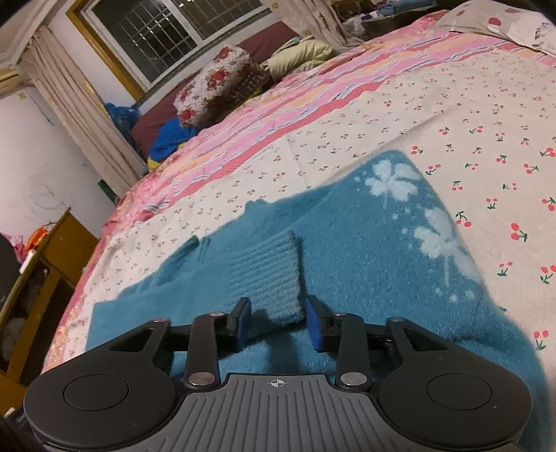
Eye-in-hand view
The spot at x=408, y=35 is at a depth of 58 cm.
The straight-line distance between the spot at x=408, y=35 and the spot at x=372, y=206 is 86 cm.
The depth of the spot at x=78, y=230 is 115 cm.
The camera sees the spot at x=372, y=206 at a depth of 17 cm.
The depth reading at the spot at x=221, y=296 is 20 cm.
